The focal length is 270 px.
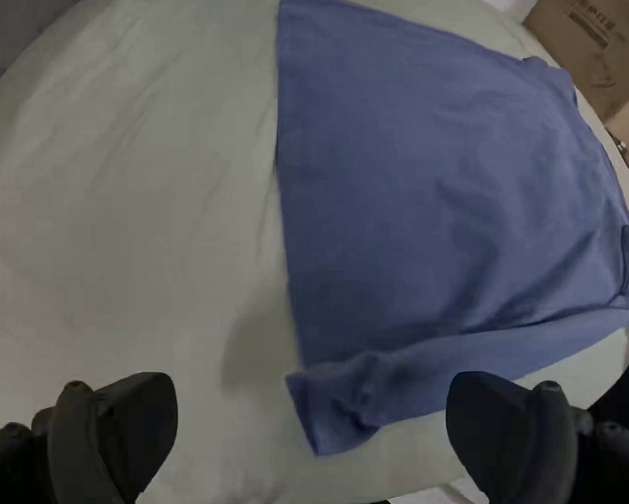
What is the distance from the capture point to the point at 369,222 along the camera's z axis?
176 mm

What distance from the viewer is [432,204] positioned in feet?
0.621

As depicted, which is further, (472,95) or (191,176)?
(472,95)

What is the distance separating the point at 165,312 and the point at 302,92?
194 mm

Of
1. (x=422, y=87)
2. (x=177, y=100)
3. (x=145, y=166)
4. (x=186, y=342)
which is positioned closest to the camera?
(x=186, y=342)

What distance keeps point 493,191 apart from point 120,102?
337 mm

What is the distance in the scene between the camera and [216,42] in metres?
0.217

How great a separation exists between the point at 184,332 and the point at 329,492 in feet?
0.417

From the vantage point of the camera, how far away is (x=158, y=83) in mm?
187

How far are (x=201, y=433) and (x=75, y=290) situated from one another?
0.121m

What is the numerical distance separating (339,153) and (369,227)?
0.190 feet

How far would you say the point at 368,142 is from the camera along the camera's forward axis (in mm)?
193

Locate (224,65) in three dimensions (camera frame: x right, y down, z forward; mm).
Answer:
(-82, -171, 203)

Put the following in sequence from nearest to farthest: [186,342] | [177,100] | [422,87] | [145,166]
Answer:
[186,342] → [145,166] → [177,100] → [422,87]

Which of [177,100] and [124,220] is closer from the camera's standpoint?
[124,220]

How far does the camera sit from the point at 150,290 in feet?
0.453

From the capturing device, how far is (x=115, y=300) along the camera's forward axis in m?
0.134

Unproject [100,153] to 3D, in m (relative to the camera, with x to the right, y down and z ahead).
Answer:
(-0.164, -0.076, 0.157)

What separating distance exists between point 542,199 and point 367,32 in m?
0.281

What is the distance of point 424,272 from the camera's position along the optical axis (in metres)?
0.176

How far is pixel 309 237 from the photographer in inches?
6.67

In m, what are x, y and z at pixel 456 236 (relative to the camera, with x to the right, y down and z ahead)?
(0.107, -0.011, 0.188)
